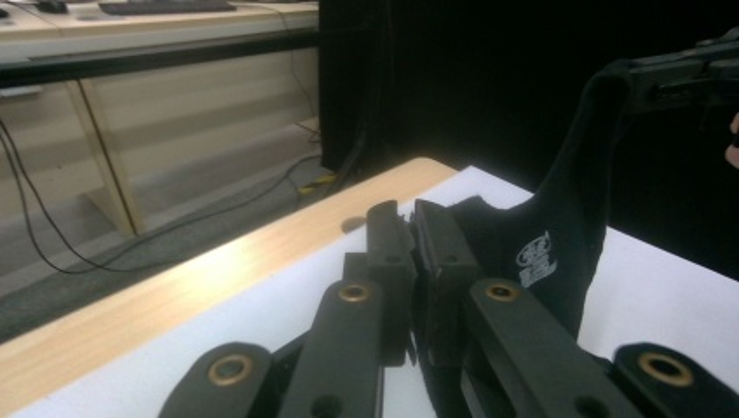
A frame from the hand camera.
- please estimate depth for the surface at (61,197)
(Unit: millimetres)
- Approximately 1201mm.
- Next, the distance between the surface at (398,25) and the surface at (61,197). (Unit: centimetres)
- My estimate is 127.8cm.
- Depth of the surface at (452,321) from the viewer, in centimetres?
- About 7.9cm from the camera.
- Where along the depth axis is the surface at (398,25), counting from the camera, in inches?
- 54.7in from the camera.
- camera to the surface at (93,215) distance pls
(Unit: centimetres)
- It's roughly 154.0cm from the lens.
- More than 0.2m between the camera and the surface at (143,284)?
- Yes
